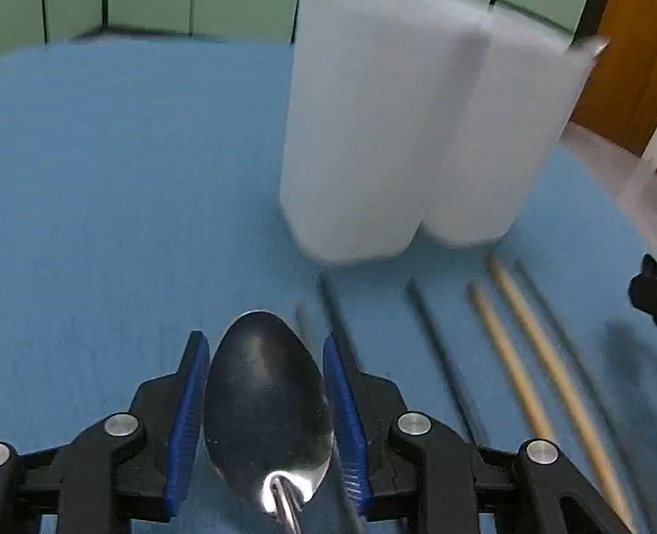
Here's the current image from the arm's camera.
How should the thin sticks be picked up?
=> Gently, one at a time, around the middle
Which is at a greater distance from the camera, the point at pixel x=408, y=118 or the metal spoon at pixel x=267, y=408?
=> The point at pixel x=408, y=118
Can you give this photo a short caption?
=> Utensils on a blue surface
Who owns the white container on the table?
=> The photo doesn't show who owns it.
